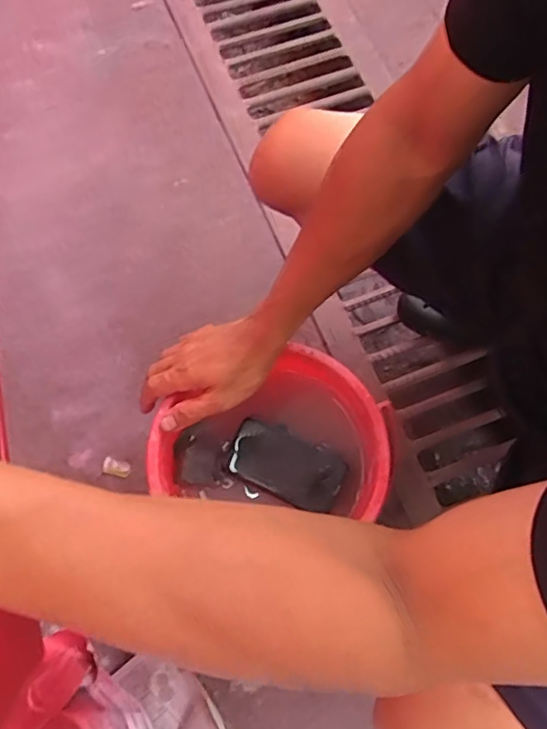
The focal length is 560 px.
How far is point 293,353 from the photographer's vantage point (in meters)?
0.622

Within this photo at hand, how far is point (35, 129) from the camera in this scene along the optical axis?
1.003 meters

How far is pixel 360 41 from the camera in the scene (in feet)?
3.484

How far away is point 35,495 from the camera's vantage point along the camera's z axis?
22.1 centimetres

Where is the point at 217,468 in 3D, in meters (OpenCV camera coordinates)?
(-0.062, 0.115, 0.626)

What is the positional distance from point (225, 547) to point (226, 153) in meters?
0.859

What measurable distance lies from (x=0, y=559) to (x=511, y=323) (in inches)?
19.16

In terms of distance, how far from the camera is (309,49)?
1.063 meters

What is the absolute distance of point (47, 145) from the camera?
995 mm

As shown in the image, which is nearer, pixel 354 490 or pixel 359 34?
pixel 354 490

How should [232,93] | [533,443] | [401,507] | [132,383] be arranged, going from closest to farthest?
1. [533,443]
2. [401,507]
3. [132,383]
4. [232,93]

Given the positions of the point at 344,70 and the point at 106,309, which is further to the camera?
the point at 344,70

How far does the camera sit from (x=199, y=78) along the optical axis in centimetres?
103.6

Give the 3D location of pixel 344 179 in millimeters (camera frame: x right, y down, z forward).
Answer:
(58, -151, 460)

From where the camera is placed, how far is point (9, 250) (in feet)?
2.985

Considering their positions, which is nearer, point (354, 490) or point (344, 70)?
point (354, 490)

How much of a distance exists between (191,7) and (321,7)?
25.4cm

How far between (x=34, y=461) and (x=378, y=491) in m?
0.516

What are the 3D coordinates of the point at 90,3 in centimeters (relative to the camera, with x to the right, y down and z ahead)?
(-35.5, -70.0, 109.4)

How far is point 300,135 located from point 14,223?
56.1 cm

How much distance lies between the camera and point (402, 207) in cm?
45.9

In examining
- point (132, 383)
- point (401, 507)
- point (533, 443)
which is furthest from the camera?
point (132, 383)

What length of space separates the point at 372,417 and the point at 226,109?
68.7cm
